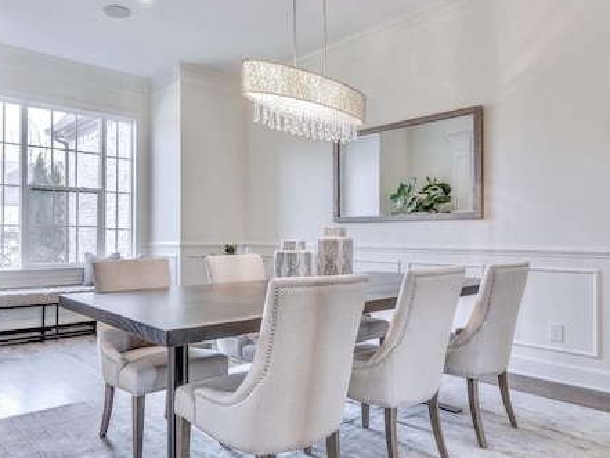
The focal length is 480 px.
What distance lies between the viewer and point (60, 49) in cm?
478

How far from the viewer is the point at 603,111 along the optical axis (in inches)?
133

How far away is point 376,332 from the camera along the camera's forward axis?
3056 millimetres

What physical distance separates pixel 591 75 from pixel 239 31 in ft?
9.41

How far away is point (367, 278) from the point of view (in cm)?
167

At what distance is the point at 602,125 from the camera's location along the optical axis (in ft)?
11.1

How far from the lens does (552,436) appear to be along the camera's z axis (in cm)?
262

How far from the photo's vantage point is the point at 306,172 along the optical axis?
206 inches

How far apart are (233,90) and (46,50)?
211 centimetres

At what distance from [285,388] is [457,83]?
3.29 meters

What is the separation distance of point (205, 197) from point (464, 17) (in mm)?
3174

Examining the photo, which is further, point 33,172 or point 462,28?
point 33,172

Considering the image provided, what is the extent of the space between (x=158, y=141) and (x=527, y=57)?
12.9 ft

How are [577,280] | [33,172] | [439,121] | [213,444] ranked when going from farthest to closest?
[33,172], [439,121], [577,280], [213,444]

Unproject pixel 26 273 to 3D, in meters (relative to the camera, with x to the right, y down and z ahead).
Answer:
(-2.95, 0.47, 4.83)

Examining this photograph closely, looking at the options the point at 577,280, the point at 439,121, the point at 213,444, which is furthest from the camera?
the point at 439,121

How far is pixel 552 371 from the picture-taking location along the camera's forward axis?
3584 mm

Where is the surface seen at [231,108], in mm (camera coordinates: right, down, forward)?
(-911, -1476, 5892)

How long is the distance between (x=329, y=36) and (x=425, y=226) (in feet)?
6.82

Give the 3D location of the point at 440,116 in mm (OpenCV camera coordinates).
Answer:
(1093, -915, 4121)

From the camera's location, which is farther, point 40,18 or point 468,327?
point 40,18

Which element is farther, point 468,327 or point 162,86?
point 162,86

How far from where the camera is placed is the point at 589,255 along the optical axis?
3.43 meters
